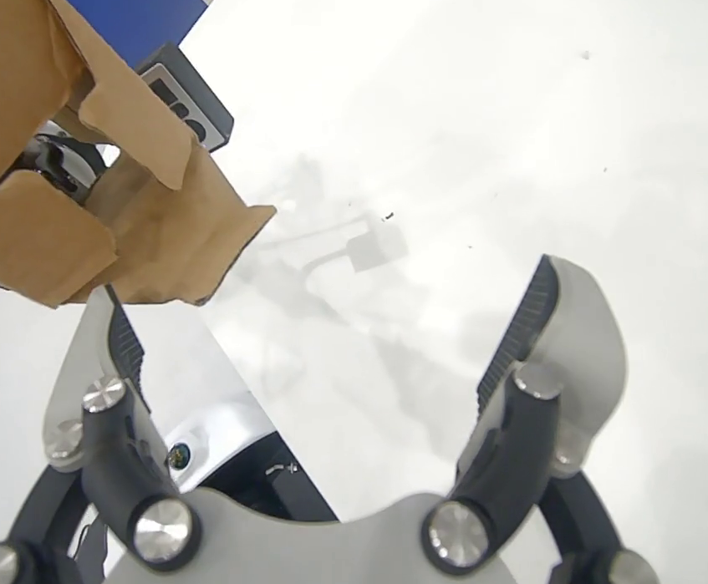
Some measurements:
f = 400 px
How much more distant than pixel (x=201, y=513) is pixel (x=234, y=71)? 0.434 m
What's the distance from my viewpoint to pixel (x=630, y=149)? 0.308 m
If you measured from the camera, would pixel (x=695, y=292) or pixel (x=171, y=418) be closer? pixel (x=695, y=292)
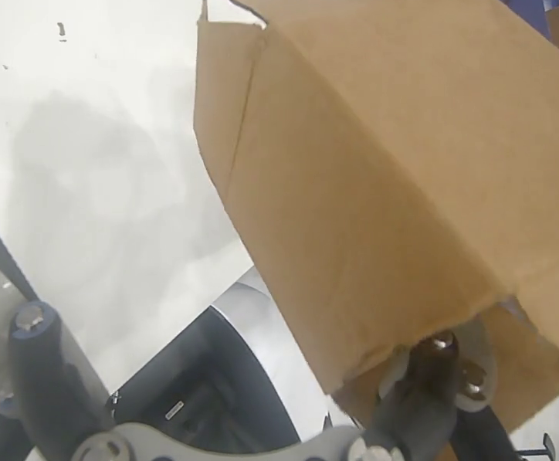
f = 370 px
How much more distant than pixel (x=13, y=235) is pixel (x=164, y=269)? 0.072 m
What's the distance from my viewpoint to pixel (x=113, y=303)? 0.227 m
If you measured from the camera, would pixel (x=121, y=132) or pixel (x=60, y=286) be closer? pixel (x=60, y=286)
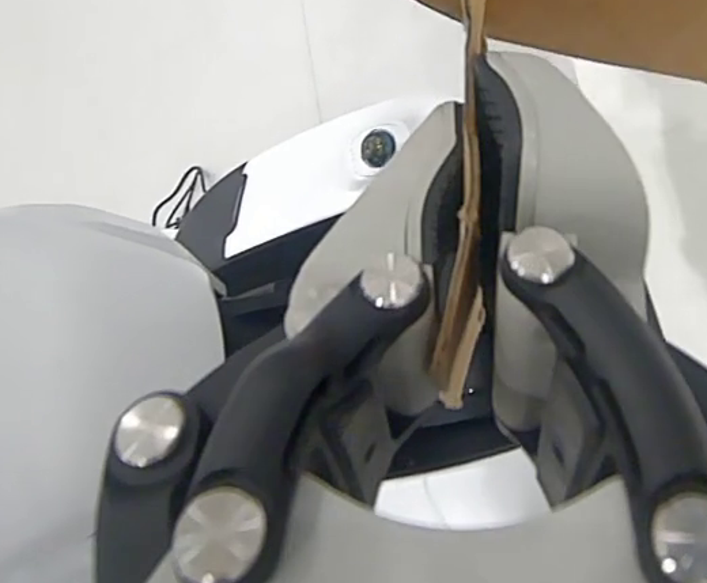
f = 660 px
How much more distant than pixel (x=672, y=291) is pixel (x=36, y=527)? 0.052 m
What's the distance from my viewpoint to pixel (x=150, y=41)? 1.686 m
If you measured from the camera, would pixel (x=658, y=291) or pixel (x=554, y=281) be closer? pixel (x=554, y=281)
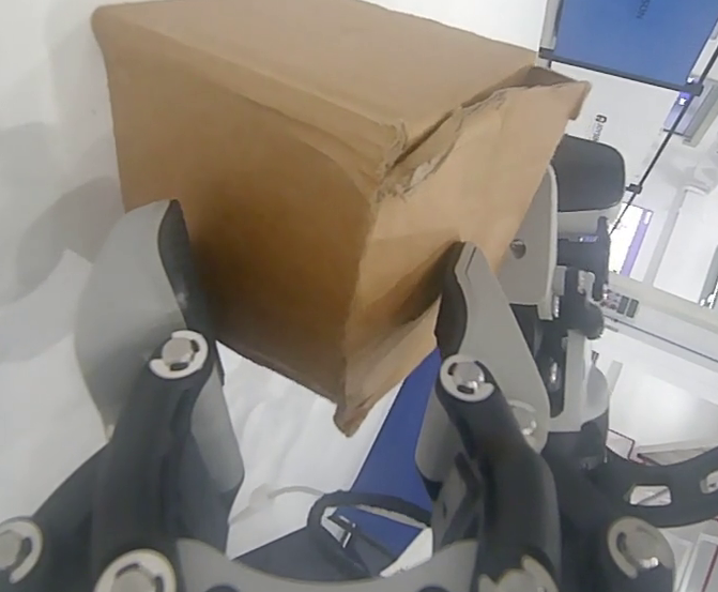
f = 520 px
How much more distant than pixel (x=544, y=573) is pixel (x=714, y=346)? 6.572 m
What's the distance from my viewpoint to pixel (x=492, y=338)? 0.103 m
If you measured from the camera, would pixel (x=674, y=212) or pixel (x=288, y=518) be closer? pixel (x=288, y=518)
